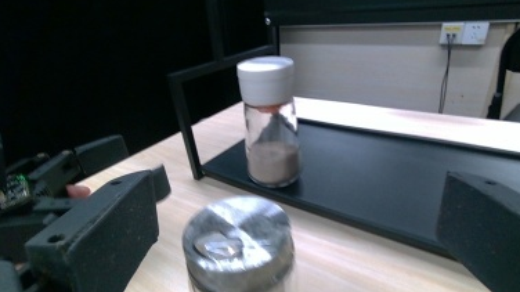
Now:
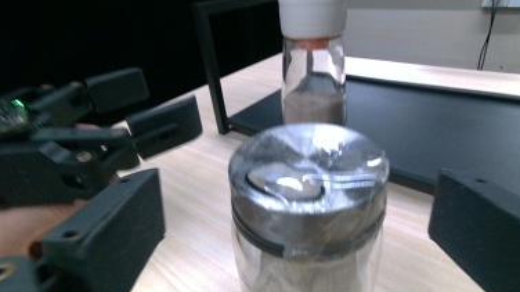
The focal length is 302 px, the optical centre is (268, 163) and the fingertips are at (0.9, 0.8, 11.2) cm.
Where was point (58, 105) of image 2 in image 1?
[52, 173]
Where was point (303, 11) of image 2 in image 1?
[258, 86]
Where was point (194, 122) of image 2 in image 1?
[163, 184]
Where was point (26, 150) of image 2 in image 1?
[31, 221]
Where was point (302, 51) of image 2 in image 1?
[259, 116]
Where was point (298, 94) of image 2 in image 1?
[259, 149]
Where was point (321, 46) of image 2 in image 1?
[274, 111]
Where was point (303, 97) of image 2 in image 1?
[264, 151]
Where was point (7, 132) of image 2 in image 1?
[14, 205]
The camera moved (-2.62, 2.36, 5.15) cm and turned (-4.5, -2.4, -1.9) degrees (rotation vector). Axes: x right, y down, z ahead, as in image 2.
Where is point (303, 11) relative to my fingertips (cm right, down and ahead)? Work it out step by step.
Match in image 1: (258, 86)
Lens distortion: small
Without the rotation = (258, 86) rotated by (4.5, 2.4, 1.9) degrees = (274, 60)
Shift in y = 60 - 11 = 49 px
Pixels from centre = 60 - 163 = -103 px
Depth = (focal length * move down - pixels from centre * move ahead) / shift = (302 * 2.36 - (-103) * 5.15) / 49 = (712.72 - (-530.45)) / 49 = 1243.17 / 49 = 25.4 cm
Right of the camera = (x - centre x) * depth / focal length = (303 - 268) * 25.4 / 302 = 2.9 cm
Down from the camera = (y - centre y) * depth / focal length = (11 - 163) * 25.4 / 302 = -12.8 cm
From the fingertips = (right, down, depth) - fingertips = (2.9, -12.8, 25.4) - (0.9, 0.8, 11.2) = (2.0, -13.6, 14.2) cm
Between the fingers? no
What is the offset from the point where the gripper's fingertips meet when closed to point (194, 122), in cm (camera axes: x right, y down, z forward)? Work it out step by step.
Match in image 1: (163, 184)
Lens distortion: small
Without the rotation = (163, 184) rotated by (4.5, 2.4, 1.9) degrees = (177, 157)
Shift in y = 157 - 122 = 35 px
Pixels from centre = 157 - 163 = -6 px
Depth = (focal length * move down - pixels from centre * move ahead) / shift = (302 * 2.36 - (-6) * 5.15) / 35 = (712.72 - (-30.9)) / 35 = 743.62 / 35 = 21.2 cm
Right of the camera = (x - centre x) * depth / focal length = (194 - 268) * 21.2 / 302 = -5.2 cm
Down from the camera = (y - centre y) * depth / focal length = (122 - 163) * 21.2 / 302 = -2.9 cm
From the fingertips = (right, down, depth) - fingertips = (-5.2, -2.9, 21.2) - (0.9, 0.8, 11.2) = (-6.1, -3.7, 10.0) cm
Between the fingers? no
